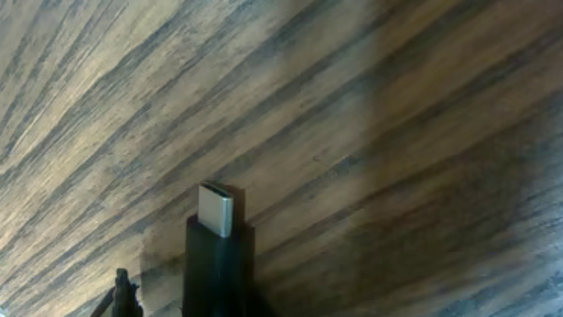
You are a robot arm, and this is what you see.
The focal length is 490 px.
From where the picture was taken, point <173, 53> is about 3 inches away.
The distance from the camera to point <407, 260> comes out to 3 inches.
From the lens, point <97, 75> is about 3 inches away.
Point <59, 299> sits deeper in the scene than point <217, 220>, by 1 inch.
In this image, the depth of point <469, 116> is roughly 3 inches.
distance from point <469, 116> to point <59, 299> is roughly 4 inches
The distance from point <407, 260> to point <173, 53> is 2 inches.
